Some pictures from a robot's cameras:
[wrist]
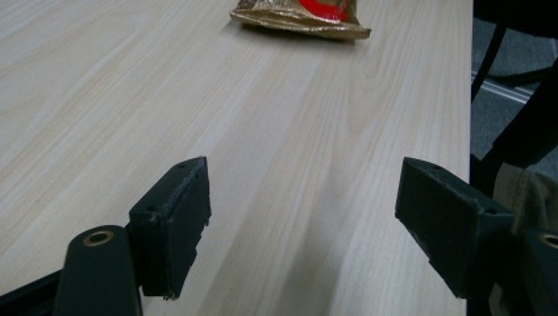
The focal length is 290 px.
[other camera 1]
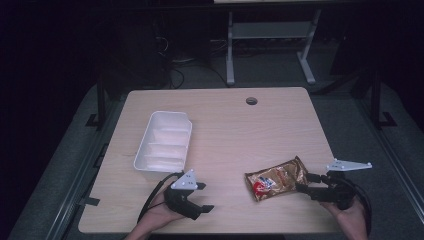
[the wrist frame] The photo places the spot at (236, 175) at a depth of 14.7 cm.
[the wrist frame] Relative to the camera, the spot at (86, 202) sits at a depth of 13.1 cm.
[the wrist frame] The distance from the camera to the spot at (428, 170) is 8.6 cm.
